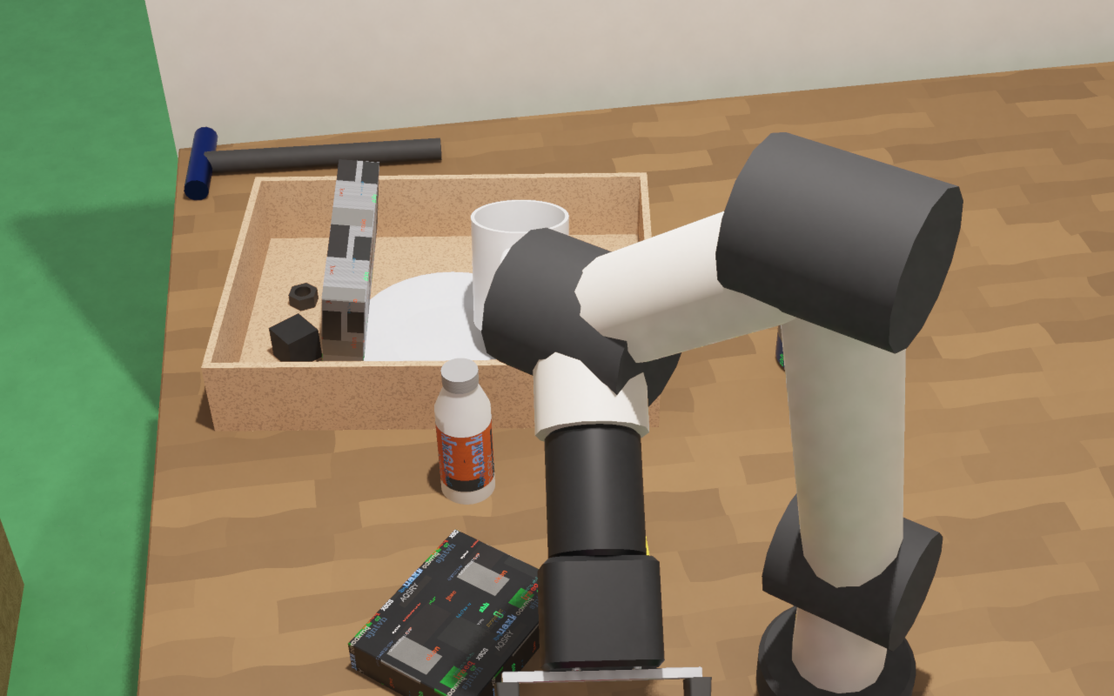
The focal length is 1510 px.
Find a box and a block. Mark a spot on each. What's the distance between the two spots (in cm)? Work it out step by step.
Box: at (350, 262), depth ≈ 136.0 cm
Block: at (295, 340), depth ≈ 140.3 cm
Gap across the image ≈ 9.0 cm
Depth gap = 140.3 - 136.0 = 4.3 cm
Distance = √(gap across the image² + depth gap²) = √(9.0² + 4.3²) = 10.0 cm
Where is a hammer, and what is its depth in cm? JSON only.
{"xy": [293, 157], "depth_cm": 167.4}
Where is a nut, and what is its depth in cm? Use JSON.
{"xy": [303, 297], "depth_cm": 148.5}
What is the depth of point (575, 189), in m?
1.545
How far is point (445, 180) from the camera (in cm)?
153.8
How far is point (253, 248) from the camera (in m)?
1.501
